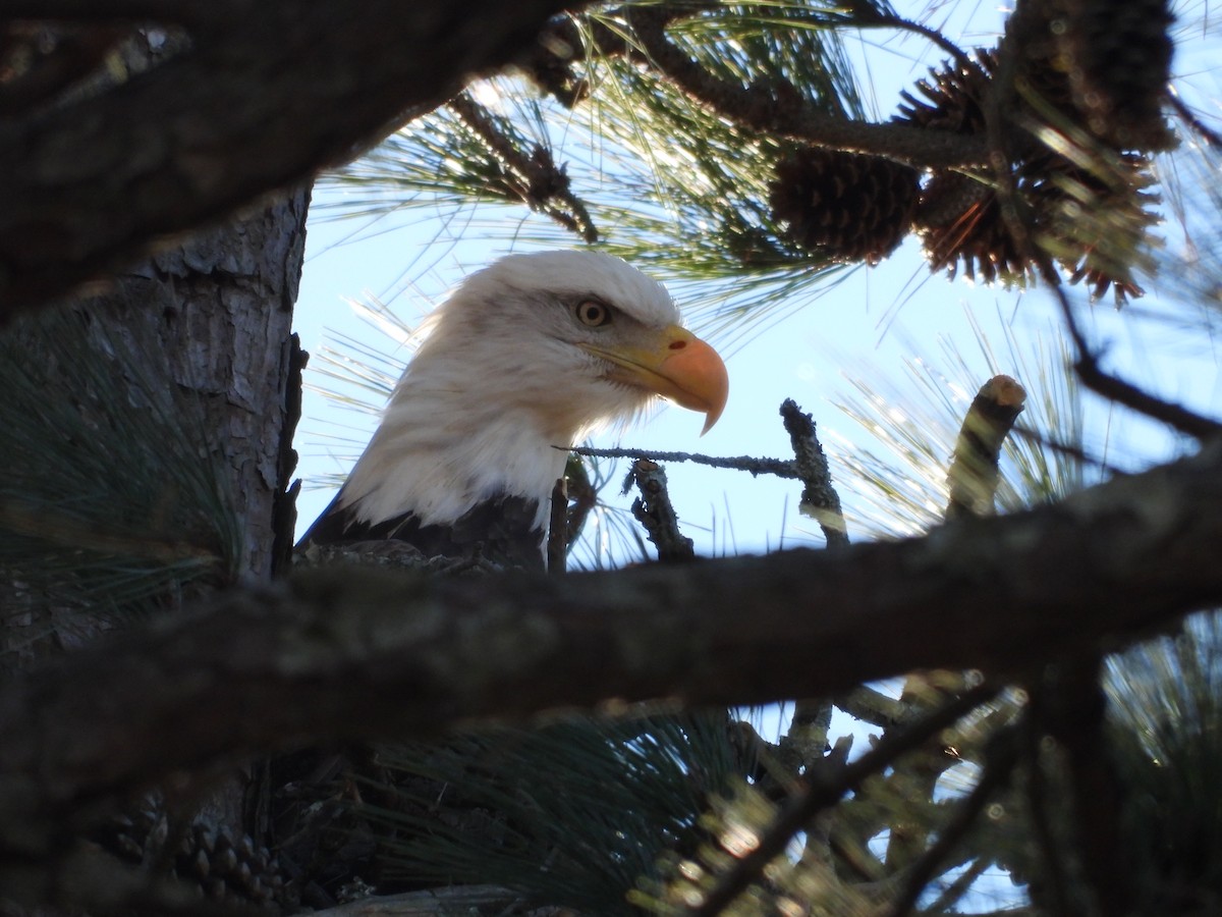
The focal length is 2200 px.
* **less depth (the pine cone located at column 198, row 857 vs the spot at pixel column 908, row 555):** the spot at pixel column 908, row 555
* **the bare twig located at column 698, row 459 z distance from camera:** 101.9 cm
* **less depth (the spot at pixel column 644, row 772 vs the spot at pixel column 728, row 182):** the spot at pixel column 644, row 772
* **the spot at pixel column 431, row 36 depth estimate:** 67.7 cm
